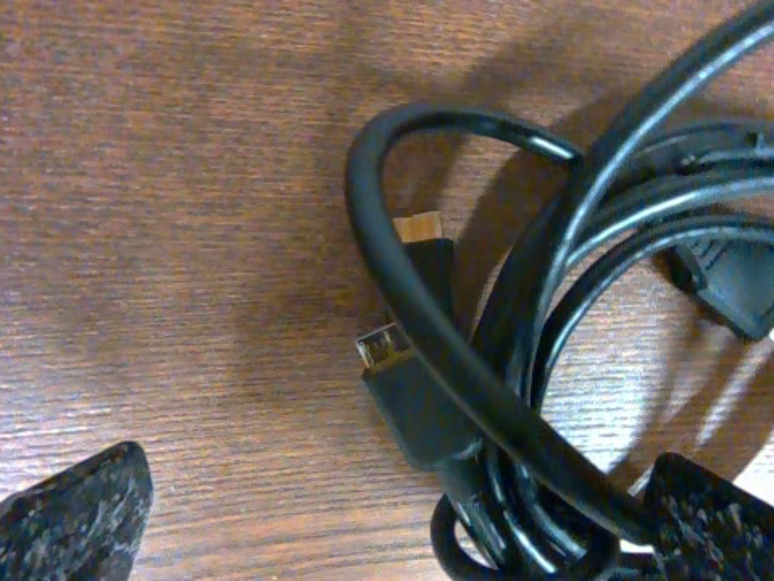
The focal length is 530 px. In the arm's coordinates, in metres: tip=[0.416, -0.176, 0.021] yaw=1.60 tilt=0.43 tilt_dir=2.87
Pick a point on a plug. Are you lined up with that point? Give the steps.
Plug: pixel (742, 280)
Where the gripper would land: (402, 474)
Offset right in the image ≈ 0.082 m
Offset up in the image ≈ 0.037 m
Image right, in the arm's axes = (cos(yaw), sin(yaw)) = (cos(1.60), sin(1.60)) = (-0.029, 1.000)
Image up, in the arm's axes = (-sin(yaw), cos(yaw)) = (-1.000, -0.029)
Move = offset right * image right + offset up * image up = 0.082 * (-0.029, 1.000) + 0.037 * (-1.000, -0.029) = (-0.039, 0.081) m
Goal = tip + move = (0.416, -0.176) + (-0.039, 0.081) = (0.377, -0.095) m
Distance to move = sqrt((-0.039)^2 + 0.081^2) = 0.090 m
Lined up (within 0.02 m)? 0.090 >= 0.02, so no
